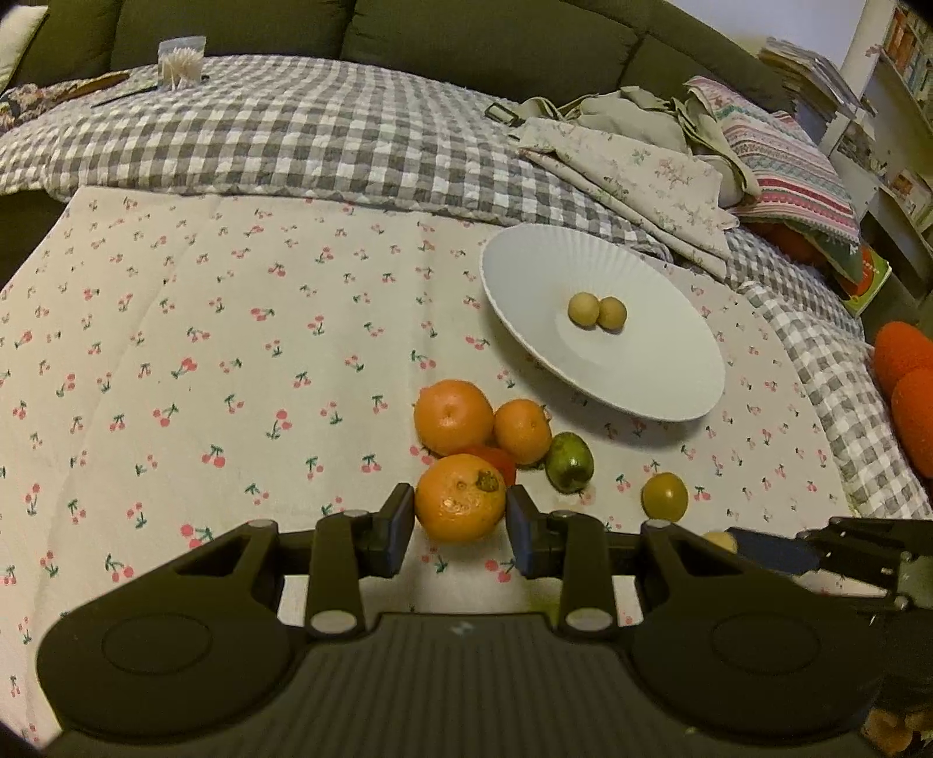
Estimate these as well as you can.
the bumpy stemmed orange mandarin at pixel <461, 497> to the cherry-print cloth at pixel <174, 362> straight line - 20.5 centimetres
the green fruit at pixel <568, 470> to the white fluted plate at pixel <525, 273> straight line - 17.2 centimetres
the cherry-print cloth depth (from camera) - 22.7 centimetres
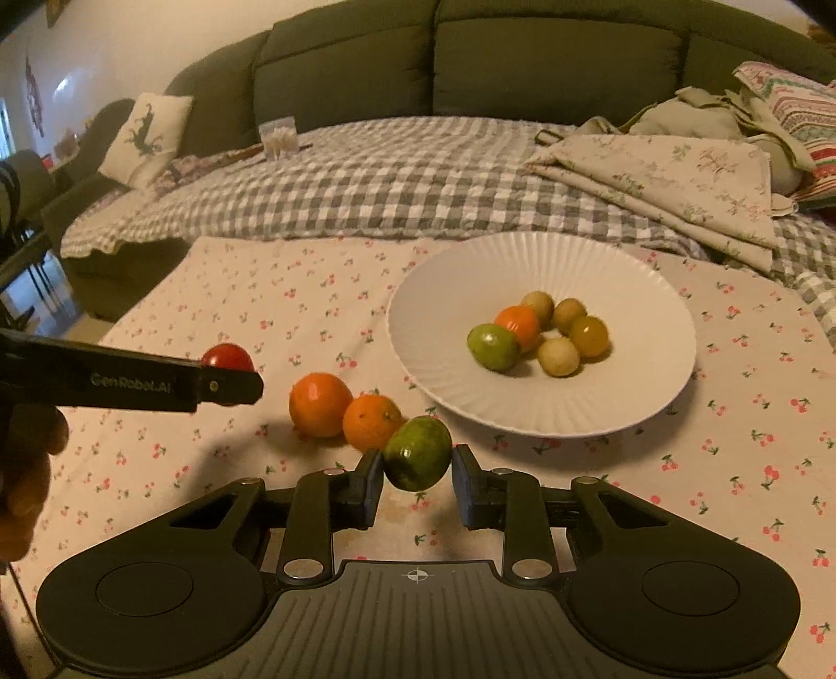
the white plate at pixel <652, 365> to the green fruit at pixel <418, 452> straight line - 17.4 centimetres
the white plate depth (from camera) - 21.6 centimetres
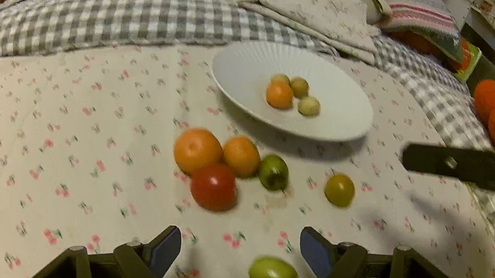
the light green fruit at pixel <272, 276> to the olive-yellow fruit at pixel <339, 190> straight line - 11.0 centimetres
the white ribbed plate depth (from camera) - 33.1 centimetres
